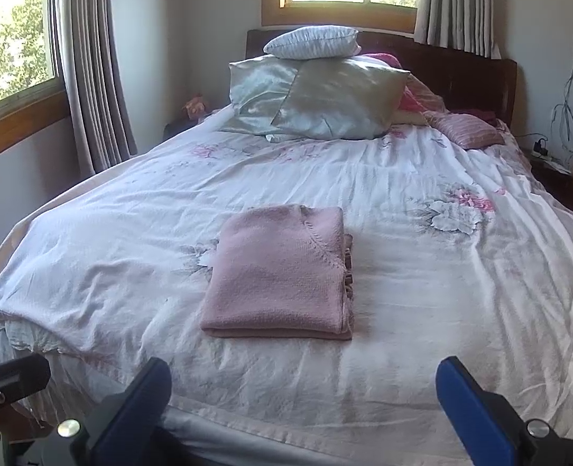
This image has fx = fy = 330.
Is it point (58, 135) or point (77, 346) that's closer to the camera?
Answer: point (77, 346)
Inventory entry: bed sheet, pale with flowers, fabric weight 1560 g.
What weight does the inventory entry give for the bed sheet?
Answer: The entry gives a weight of 1560 g.
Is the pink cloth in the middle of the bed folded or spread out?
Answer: Folded
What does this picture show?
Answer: A bedroom with a large bed covered in a pale sheet, a folded pink cloth lying on it, pillows piled against a dark headboard, and gripper fingers in the foreground.
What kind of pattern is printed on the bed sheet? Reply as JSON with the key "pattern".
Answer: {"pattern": "floral"}
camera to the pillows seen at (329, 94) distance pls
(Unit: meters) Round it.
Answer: ~1.17m
